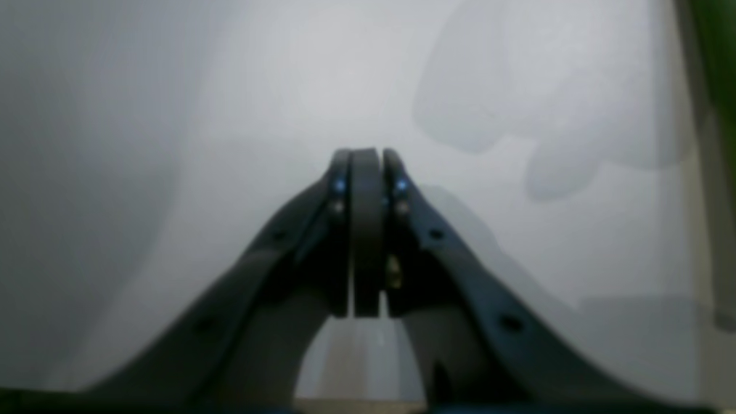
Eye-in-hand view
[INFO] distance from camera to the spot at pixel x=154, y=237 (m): 0.168
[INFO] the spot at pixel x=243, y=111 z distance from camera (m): 0.153
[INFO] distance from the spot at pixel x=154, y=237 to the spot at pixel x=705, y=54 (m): 0.205
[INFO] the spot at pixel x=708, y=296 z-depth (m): 0.116
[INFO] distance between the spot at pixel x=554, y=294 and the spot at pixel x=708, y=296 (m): 0.042
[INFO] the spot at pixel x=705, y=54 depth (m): 0.112
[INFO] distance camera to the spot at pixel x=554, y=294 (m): 0.126
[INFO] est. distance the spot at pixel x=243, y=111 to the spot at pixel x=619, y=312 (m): 0.147
